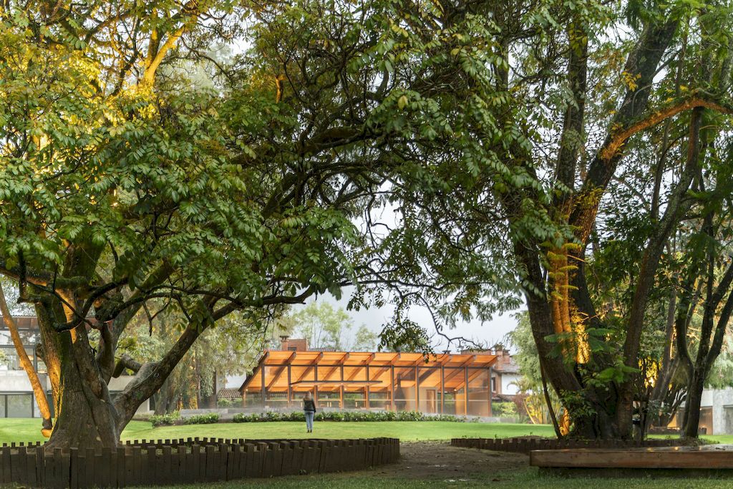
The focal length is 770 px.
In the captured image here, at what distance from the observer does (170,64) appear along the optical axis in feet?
51.5

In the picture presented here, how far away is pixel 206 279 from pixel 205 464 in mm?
2954

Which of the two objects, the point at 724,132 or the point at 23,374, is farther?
the point at 23,374

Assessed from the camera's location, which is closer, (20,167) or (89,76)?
(20,167)

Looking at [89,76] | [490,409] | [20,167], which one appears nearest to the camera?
[20,167]

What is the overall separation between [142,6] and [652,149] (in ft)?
39.6

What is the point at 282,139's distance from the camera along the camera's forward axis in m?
11.3

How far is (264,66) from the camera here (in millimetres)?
11344

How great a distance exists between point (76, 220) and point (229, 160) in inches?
97.3

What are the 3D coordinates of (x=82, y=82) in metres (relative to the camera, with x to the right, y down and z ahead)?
(-3.56, -2.03, 9.64)

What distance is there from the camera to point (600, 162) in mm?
15656

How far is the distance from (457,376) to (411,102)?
1332 inches

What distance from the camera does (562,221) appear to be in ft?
40.3

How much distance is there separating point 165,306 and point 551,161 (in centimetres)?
726

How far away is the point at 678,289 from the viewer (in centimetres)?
1666

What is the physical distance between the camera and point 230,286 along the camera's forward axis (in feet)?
33.1

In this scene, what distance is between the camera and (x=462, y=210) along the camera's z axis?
12.2 meters

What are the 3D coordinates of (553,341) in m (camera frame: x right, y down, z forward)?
(3.49, 1.80, 14.33)

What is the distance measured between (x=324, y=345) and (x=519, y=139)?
63.5 meters

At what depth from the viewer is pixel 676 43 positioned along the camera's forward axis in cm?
1537

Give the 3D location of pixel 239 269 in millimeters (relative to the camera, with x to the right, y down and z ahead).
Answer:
(-1554, 306, 9391)

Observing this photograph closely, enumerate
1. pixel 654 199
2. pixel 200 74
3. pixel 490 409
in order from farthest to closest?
pixel 490 409, pixel 200 74, pixel 654 199

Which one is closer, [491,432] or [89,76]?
[89,76]
